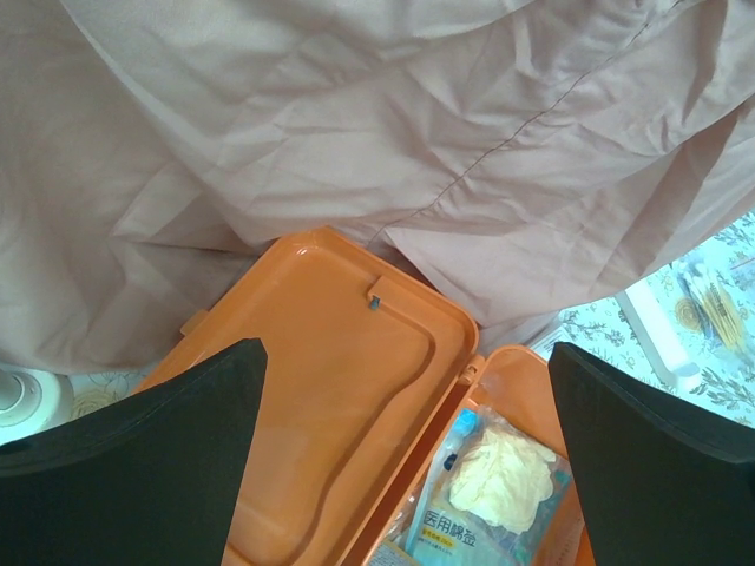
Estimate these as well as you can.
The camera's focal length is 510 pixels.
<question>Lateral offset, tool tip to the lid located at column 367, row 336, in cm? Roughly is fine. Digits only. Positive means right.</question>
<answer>-3</answer>
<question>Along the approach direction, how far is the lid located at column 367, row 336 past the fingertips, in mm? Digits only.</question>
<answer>116</answer>
